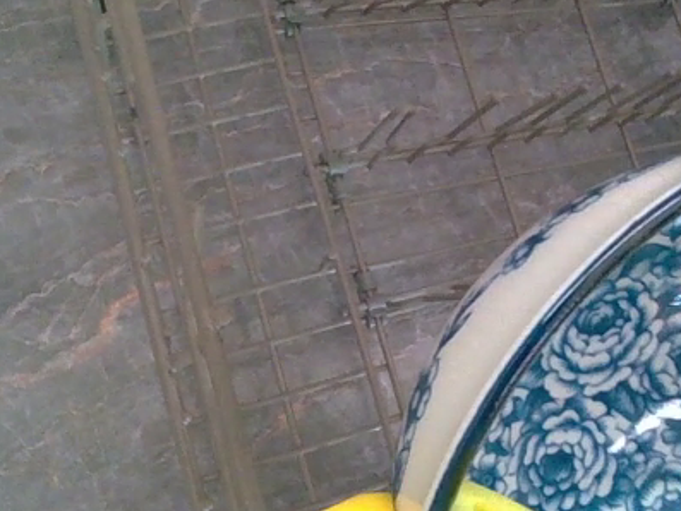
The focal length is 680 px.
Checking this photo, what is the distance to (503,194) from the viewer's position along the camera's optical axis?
468 mm

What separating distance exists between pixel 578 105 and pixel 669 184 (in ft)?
1.538

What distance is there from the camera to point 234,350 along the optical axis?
39.7 cm

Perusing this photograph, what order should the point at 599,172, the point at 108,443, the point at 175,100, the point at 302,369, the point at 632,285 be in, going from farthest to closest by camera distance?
the point at 599,172 → the point at 175,100 → the point at 302,369 → the point at 108,443 → the point at 632,285

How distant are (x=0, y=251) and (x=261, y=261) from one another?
0.458 ft

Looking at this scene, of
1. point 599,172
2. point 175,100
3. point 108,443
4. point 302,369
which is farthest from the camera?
point 599,172

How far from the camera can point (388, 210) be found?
0.446 m

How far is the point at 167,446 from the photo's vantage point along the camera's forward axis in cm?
37.7

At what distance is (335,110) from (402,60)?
67mm

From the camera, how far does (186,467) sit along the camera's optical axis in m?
0.372

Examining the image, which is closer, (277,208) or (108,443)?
(108,443)

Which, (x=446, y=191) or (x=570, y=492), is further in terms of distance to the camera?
(x=446, y=191)

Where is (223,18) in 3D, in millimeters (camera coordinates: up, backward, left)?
(155, -455, 75)

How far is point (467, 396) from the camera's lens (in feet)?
0.254

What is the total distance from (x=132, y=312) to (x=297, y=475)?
13.1 cm

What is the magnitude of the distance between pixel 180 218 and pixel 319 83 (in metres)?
0.134

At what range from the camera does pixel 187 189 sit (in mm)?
418

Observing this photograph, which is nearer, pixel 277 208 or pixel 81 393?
pixel 81 393

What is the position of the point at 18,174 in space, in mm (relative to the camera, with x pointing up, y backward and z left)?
(45, -399, 179)

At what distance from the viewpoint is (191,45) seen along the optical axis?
1.445 ft

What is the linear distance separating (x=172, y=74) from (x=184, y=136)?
42 millimetres

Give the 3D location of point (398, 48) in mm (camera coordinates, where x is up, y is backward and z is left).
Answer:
(147, -481, -42)

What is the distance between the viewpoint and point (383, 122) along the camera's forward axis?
1.485 ft
